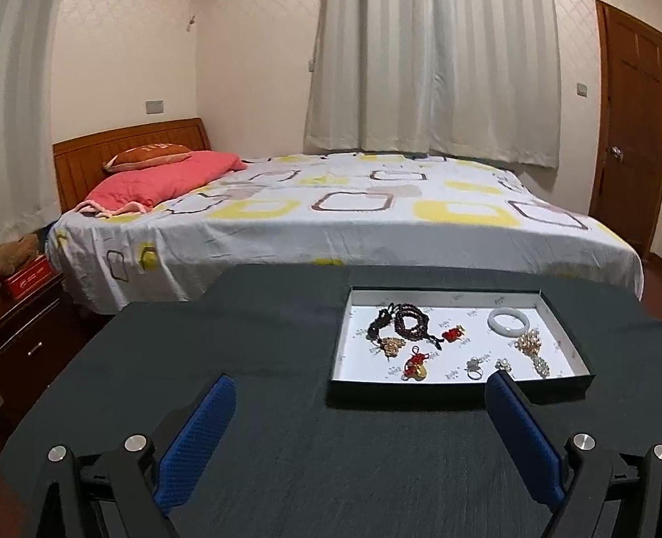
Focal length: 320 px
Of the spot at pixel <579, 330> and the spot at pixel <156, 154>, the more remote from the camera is the spot at pixel <156, 154>.
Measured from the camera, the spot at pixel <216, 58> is 1.86 m away.
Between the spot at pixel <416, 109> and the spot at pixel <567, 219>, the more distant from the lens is the spot at pixel <416, 109>.
